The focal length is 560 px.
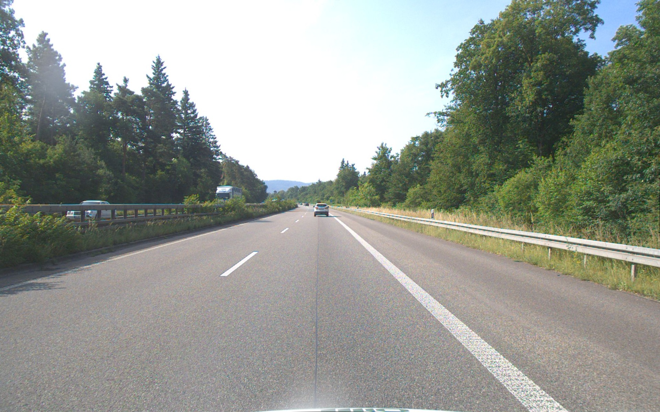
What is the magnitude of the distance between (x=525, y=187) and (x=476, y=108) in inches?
641

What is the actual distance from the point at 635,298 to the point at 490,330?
12.6 ft

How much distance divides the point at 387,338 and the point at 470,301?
2.85 metres

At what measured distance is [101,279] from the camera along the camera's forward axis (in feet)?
35.6

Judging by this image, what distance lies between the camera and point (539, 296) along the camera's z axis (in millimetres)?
9240

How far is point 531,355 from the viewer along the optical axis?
565 centimetres

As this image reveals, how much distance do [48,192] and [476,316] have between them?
6547 cm

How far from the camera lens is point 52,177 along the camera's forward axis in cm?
6817

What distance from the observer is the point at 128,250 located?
1726cm

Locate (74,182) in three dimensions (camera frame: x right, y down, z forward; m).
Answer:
(-32.71, -2.42, 69.56)

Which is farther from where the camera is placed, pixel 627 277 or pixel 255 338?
pixel 627 277

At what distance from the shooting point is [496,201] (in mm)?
55468

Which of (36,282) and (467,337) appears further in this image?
(36,282)

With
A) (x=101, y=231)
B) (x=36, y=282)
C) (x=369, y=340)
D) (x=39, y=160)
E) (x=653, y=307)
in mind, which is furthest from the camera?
(x=39, y=160)

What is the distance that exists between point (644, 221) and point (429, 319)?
10828 millimetres

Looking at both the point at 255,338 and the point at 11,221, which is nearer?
the point at 255,338

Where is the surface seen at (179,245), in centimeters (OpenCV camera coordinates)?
(-544, 143, 1943)

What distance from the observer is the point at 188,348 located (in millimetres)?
5858

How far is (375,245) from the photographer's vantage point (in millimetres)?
20035

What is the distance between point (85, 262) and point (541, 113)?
56.3 m

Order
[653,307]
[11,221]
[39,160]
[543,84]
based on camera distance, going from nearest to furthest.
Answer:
[653,307]
[11,221]
[543,84]
[39,160]

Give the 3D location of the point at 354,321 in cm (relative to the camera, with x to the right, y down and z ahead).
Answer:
(25, 146, 718)

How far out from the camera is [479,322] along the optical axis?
23.5ft
